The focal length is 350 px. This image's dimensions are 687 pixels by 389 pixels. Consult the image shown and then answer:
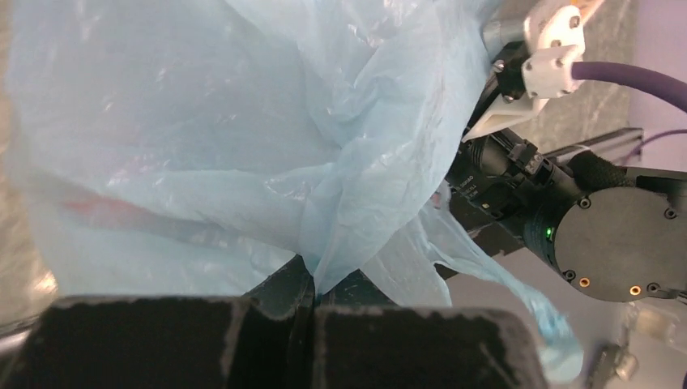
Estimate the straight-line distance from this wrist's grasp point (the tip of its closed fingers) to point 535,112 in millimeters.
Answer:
126

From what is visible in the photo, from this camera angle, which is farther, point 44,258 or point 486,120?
point 44,258

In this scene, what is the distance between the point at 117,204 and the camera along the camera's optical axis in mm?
269

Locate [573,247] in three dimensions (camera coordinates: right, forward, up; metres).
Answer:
(0.113, 0.170, -0.025)

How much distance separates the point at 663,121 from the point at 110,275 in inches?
34.45

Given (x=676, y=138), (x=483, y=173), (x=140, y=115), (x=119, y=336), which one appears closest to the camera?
(x=119, y=336)

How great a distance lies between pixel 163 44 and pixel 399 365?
0.991 feet

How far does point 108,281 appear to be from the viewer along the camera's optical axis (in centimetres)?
27.5

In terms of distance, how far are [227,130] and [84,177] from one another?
0.108 m

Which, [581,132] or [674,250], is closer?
[674,250]

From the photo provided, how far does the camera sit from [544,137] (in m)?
0.523

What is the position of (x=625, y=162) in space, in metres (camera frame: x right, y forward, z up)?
(0.534, 0.653, 0.065)

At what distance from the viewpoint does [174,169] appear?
0.278m

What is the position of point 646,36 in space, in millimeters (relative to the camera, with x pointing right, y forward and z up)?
(546, 620, 288)

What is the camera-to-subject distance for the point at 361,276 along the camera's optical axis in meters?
0.094

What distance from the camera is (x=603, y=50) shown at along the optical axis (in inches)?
21.85

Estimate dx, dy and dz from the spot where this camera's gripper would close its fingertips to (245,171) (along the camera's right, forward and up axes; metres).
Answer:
(-0.073, 0.135, 0.038)

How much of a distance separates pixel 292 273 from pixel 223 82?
9.07 inches

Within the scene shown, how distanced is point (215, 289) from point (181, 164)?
11.1cm

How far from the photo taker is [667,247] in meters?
0.161

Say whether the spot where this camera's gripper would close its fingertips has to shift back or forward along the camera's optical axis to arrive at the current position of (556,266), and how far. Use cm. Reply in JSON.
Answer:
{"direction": "forward", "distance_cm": 2.6}

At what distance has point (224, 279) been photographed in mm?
305

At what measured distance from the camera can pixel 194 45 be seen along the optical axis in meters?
0.270

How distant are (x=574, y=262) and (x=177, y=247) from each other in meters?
0.282

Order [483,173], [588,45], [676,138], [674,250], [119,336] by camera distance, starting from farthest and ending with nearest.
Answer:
[676,138], [588,45], [483,173], [674,250], [119,336]

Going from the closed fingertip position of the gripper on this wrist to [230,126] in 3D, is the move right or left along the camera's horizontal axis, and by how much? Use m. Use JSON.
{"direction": "left", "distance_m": 0.086}

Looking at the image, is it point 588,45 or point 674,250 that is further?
point 588,45
